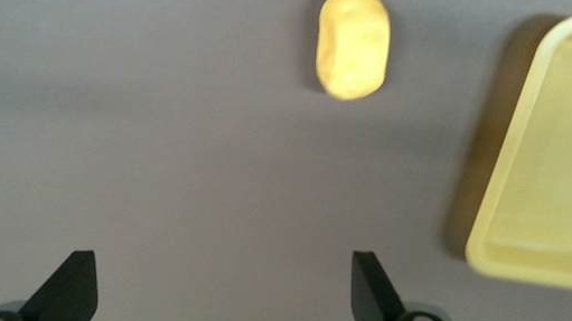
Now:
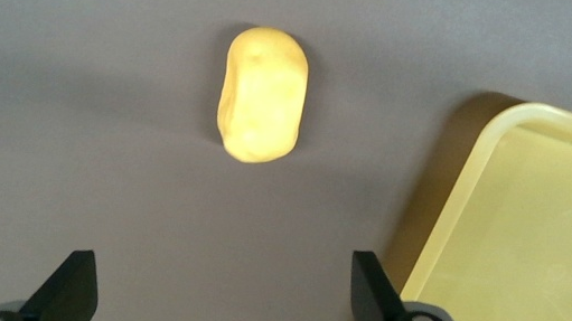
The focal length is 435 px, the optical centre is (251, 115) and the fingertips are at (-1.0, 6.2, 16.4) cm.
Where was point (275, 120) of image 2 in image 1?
[369, 60]
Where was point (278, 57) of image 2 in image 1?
[365, 10]
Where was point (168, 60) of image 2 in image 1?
[271, 29]
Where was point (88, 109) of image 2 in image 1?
[208, 80]
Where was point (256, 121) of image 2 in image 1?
[354, 63]
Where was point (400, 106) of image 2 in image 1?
[464, 38]
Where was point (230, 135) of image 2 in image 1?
[333, 78]
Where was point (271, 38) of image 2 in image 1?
out of view
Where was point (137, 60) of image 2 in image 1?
[245, 33]
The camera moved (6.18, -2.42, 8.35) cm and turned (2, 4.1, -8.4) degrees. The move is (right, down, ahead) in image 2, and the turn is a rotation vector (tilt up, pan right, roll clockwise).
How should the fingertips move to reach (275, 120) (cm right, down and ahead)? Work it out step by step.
In image 1: (369, 60)
Lens distortion: small
With the camera's turn undone = (369, 60) rotated by (-2, -4.1, 8.4) degrees = (341, 91)
Shift in x = 341 - 275 = 66 px
Pixels from centre = 341 - 251 = 90 px
Depth = (focal length * move right - pixels from centre * move ahead) / shift = (435 * 6.18 - 90 * 8.35) / 66 = (2688.3 - 751.5) / 66 = 1936.8 / 66 = 29.3 cm
Right of the camera = (x - centre x) * depth / focal length = (275 - 251) * 29.3 / 435 = 1.6 cm
Down from the camera = (y - centre y) * depth / focal length = (120 - 115) * 29.3 / 435 = 0.3 cm
Offset = (right, down, depth) - fingertips = (1.6, 0.3, 29.3) - (-1.0, 6.2, 16.4) = (2.6, -5.9, 12.9) cm
Would closing now pinch that exact spot? no
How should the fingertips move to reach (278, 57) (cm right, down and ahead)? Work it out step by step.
In image 1: (365, 10)
Lens distortion: small
With the camera's turn undone = (365, 10) rotated by (-2, -4.1, 8.4) degrees = (344, 43)
Shift in x = 344 - 278 = 66 px
Pixels from centre = 344 - 251 = 93 px
Depth = (focal length * move right - pixels from centre * move ahead) / shift = (435 * 6.18 - 93 * 8.35) / 66 = (2688.3 - 776.55) / 66 = 1911.75 / 66 = 29.0 cm
Right of the camera = (x - centre x) * depth / focal length = (278 - 251) * 29.0 / 435 = 1.8 cm
Down from the camera = (y - centre y) * depth / focal length = (57 - 115) * 29.0 / 435 = -3.9 cm
Offset = (right, down, depth) - fingertips = (1.8, -3.9, 29.0) - (-1.0, 6.2, 16.4) = (2.8, -10.1, 12.6) cm
Would closing now pinch that exact spot? no
